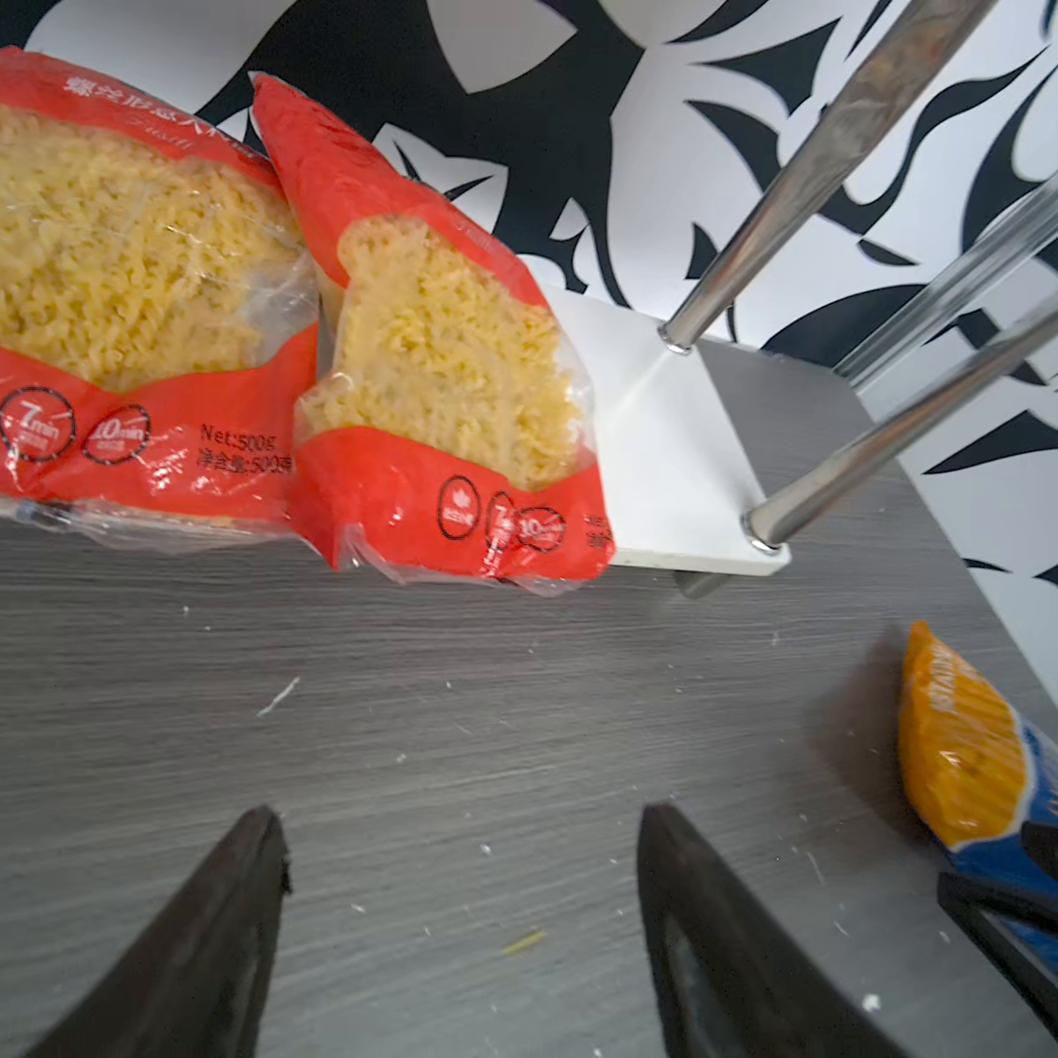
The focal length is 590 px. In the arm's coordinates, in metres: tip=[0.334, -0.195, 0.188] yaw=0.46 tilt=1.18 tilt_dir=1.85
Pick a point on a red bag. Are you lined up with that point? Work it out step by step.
Red bag: pixel (443, 431)
Spot straight below the gripper: (263, 936)
Error right in the image ≈ 0.019 m
Error up in the image ≈ 0.140 m
Image right, in the arm's axes = (cos(yaw), sin(yaw)) = (cos(0.46), sin(0.46)) = (0.896, 0.444)
Image up, in the arm's axes = (-sin(yaw), cos(yaw)) = (-0.444, 0.896)
Move = error right * image right + error up * image up = 0.019 * (0.896, 0.444) + 0.140 * (-0.444, 0.896) = (-0.045, 0.134) m
Target = tip + move = (0.334, -0.195) + (-0.045, 0.134) = (0.289, -0.061) m
Distance to move = sqrt((-0.045)^2 + 0.134^2) = 0.141 m
Lined up (within 0.02 m)? 0.141 >= 0.02, so no
